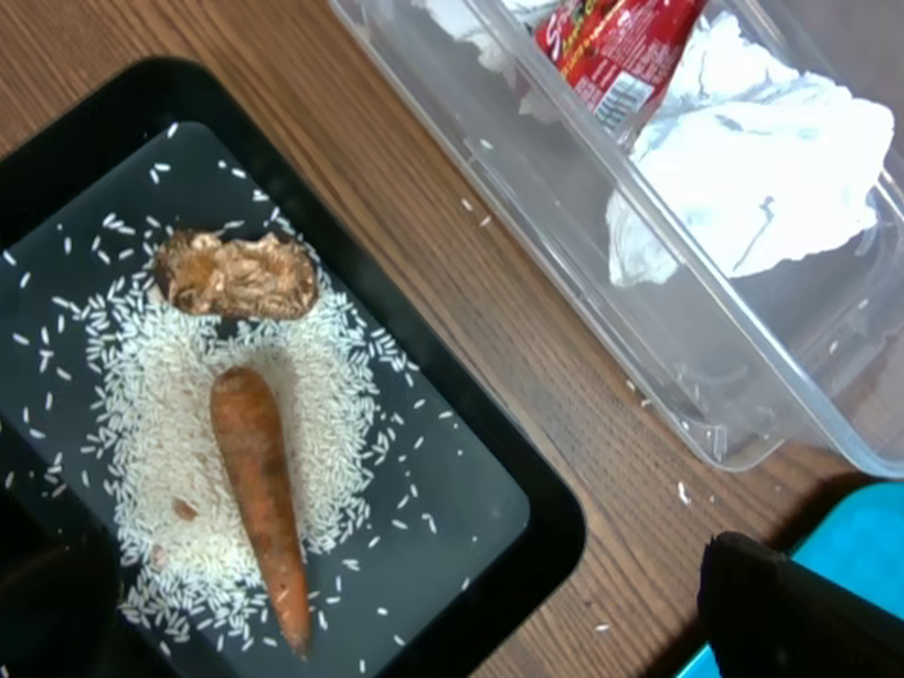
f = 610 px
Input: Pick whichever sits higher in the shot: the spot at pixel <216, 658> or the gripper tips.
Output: The gripper tips.
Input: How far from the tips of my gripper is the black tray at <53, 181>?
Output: About 23.8 centimeters.
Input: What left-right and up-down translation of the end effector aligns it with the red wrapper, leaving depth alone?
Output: 9.3 centimeters to the right, 7.4 centimeters up.
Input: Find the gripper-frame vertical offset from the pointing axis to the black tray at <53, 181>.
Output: 2.1 centimeters up.
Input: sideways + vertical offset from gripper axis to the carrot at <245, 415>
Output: 6.5 centimeters to the left, 6.0 centimeters down.
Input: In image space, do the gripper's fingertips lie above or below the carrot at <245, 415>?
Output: Below.
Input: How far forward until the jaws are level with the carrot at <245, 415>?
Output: About 13.3 centimeters.
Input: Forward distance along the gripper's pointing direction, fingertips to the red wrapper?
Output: About 24.3 centimeters.
